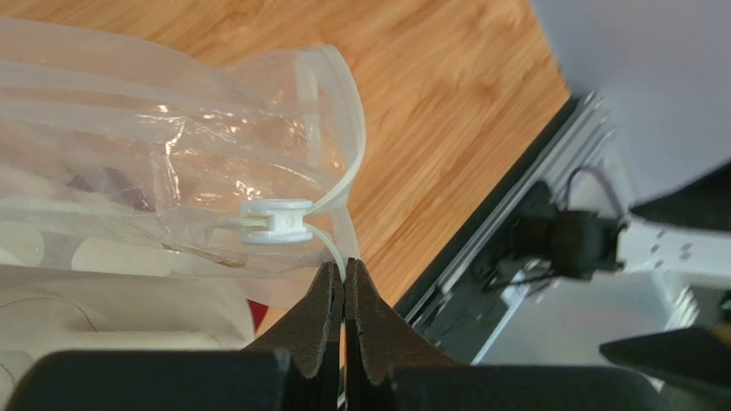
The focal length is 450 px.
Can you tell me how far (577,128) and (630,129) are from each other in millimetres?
122

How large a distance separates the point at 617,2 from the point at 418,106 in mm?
358

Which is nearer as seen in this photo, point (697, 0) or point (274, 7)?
point (274, 7)

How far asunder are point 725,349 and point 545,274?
0.425 metres

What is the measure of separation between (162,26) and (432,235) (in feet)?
1.257

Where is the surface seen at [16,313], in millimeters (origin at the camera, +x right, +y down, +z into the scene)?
(-184, 57, 224)

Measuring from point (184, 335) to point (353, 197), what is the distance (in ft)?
0.909

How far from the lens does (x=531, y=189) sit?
0.676 meters

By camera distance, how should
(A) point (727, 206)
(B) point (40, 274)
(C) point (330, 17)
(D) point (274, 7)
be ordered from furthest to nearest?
(C) point (330, 17)
(D) point (274, 7)
(B) point (40, 274)
(A) point (727, 206)

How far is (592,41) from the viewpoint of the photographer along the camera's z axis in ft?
2.367

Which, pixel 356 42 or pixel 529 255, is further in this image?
pixel 529 255

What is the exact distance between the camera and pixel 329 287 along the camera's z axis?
11.5 centimetres

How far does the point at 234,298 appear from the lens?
34.5 cm

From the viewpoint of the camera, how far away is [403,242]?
55.4 cm

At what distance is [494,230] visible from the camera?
63.1cm

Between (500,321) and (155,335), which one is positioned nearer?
(155,335)

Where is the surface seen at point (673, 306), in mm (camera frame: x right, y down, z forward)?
(636, 209, 936)

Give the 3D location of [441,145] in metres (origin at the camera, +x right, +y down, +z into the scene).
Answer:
(0.099, -0.078, 0.586)

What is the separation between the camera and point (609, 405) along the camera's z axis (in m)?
0.031

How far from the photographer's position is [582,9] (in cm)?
69.6

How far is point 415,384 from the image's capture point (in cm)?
3.3

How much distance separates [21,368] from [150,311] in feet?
0.248

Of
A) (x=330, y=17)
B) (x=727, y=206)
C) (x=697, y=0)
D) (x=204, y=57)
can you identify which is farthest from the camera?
(x=697, y=0)
